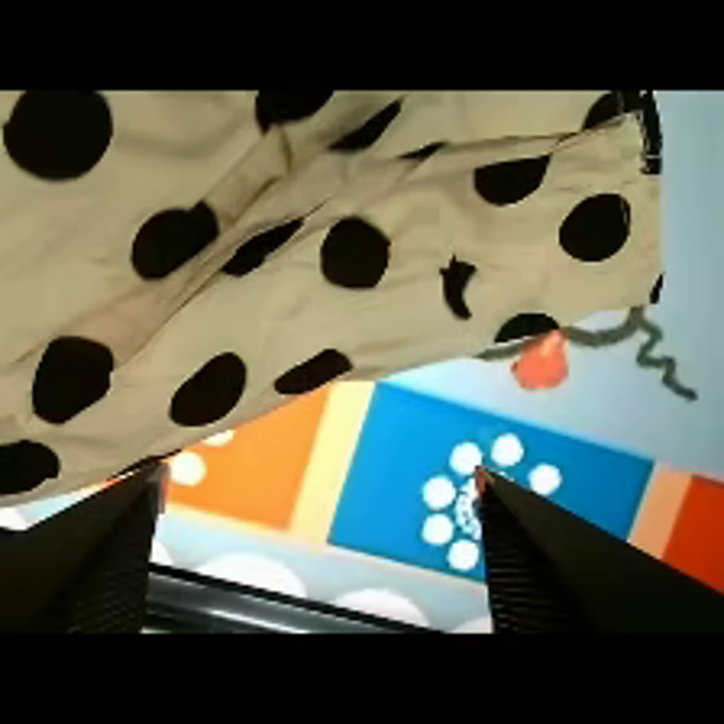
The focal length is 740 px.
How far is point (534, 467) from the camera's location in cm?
32.0
